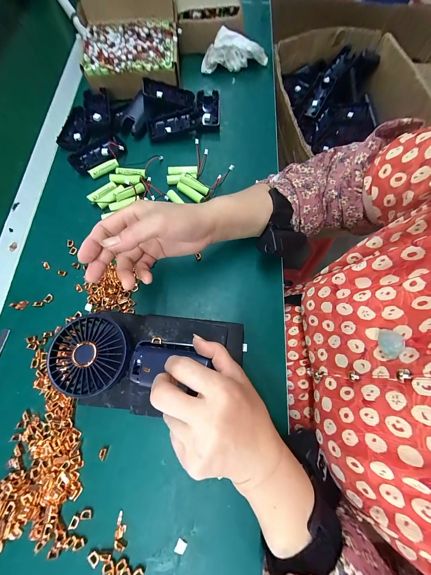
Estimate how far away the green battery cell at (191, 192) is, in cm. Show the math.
Edge pixels: (177, 183), (202, 201)
True size ≈ 5.1 cm
Apparent size = √((202 − 177)² + (201 − 183)²) = 31 px
Focal length ≈ 220 px
Depth = focal length × true size ÷ apparent size = 220 × 5.1 ÷ 31 = 36.2 cm
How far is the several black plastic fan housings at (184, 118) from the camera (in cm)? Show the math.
Edge pixels: (147, 122), (219, 109)
True size ≈ 12.9 cm
Apparent size = √((219 − 147)² + (122 − 109)²) = 73 px
Depth = focal length × true size ÷ apparent size = 220 × 12.9 ÷ 73 = 38.9 cm
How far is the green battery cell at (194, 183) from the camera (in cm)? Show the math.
Edge pixels: (180, 175), (208, 191)
True size ≈ 5.3 cm
Apparent size = √((208 − 180)² + (191 − 175)²) = 32 px
Depth = focal length × true size ÷ apparent size = 220 × 5.3 ÷ 32 = 36.4 cm
